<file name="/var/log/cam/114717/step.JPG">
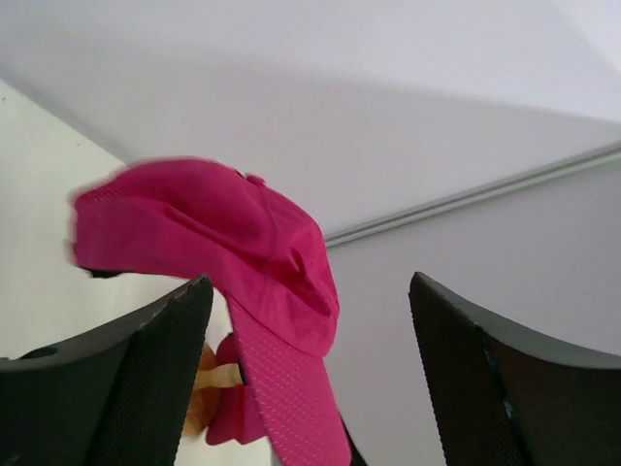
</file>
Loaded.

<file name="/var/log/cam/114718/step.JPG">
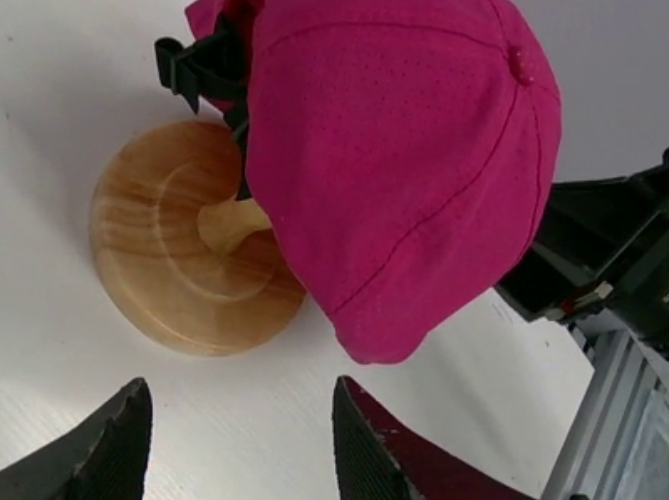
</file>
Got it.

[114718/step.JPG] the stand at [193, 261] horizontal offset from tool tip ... Left by 0.029 metres.
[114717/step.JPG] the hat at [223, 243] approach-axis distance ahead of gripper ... 0.047 metres.
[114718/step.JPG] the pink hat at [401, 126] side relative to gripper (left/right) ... Right.
